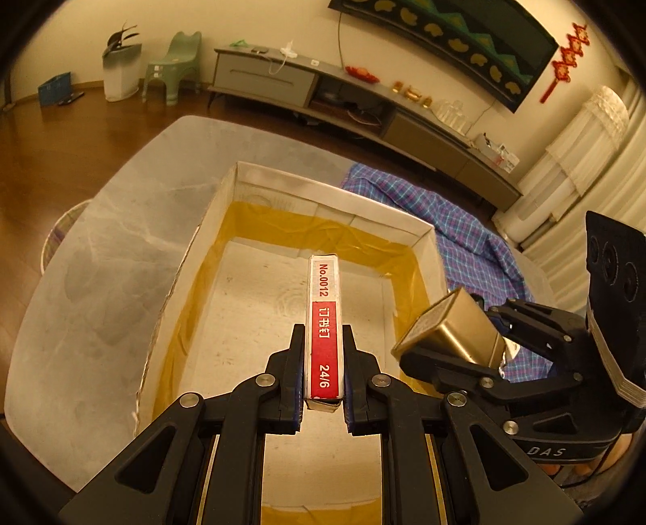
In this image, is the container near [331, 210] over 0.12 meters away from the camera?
yes
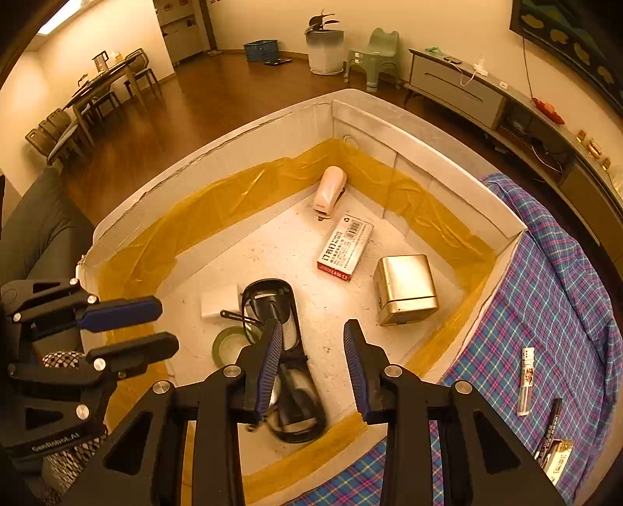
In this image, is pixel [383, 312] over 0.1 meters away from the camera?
yes
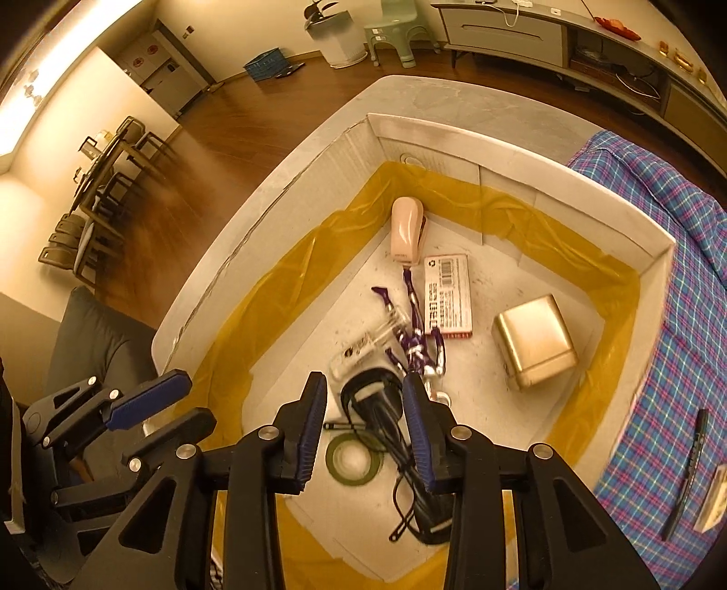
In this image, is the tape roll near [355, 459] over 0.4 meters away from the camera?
no
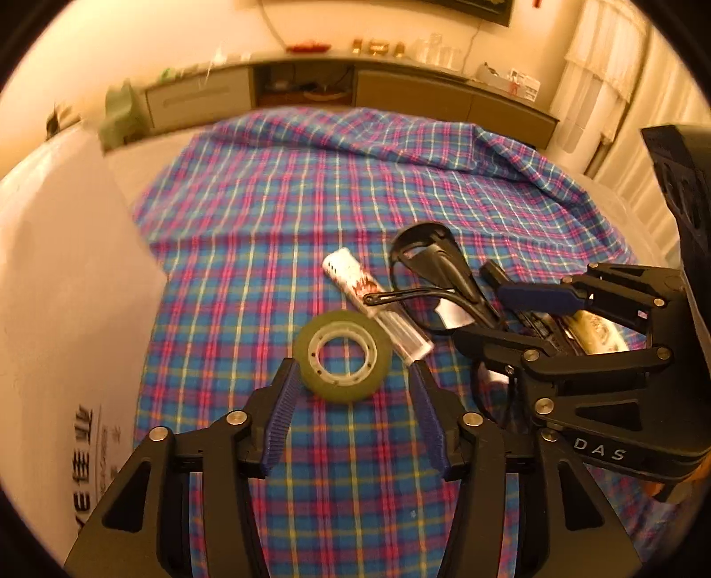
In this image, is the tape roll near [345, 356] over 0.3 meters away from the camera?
no
